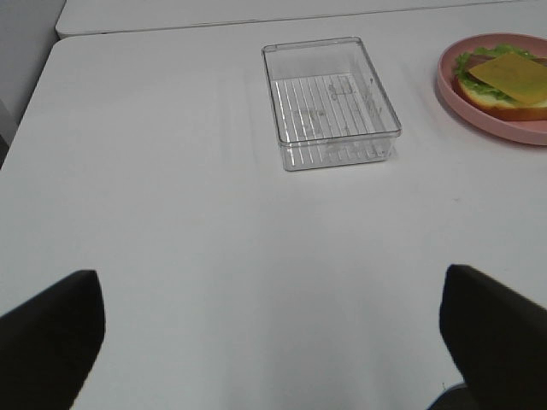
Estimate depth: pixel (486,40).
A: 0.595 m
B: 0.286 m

A

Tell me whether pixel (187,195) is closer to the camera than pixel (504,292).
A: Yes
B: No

B

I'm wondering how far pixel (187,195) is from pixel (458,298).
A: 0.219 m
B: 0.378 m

B

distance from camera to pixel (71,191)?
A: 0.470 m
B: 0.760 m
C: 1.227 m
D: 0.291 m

A

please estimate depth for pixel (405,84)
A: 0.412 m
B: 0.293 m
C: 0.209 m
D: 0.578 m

D

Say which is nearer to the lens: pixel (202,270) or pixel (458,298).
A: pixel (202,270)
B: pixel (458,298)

B

